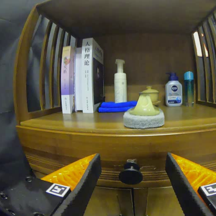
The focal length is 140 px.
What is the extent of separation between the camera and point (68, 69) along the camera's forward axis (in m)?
0.392

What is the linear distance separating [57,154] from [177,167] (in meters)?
0.227

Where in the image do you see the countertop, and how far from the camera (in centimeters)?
(199,117), 24.7 centimeters

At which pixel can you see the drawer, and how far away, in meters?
(136,151), 0.213 meters

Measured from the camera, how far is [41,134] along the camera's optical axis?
10.02 inches

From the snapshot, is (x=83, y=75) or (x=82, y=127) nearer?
(x=82, y=127)

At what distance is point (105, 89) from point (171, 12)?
17.19 inches

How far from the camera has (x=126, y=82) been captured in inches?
18.40

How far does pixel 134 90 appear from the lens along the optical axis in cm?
55.5

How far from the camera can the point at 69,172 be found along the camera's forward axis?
0.359ft

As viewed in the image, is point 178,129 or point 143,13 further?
point 143,13

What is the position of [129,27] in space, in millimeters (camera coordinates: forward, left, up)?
(458, -70, 374)

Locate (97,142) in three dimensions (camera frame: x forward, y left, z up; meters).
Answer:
(0.227, 0.020, -0.068)

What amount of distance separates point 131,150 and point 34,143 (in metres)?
0.210

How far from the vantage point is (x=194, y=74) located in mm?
487

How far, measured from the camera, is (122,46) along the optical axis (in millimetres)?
539

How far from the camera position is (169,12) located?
30.7cm

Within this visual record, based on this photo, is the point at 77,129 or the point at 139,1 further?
the point at 139,1

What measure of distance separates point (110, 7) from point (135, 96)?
407 mm
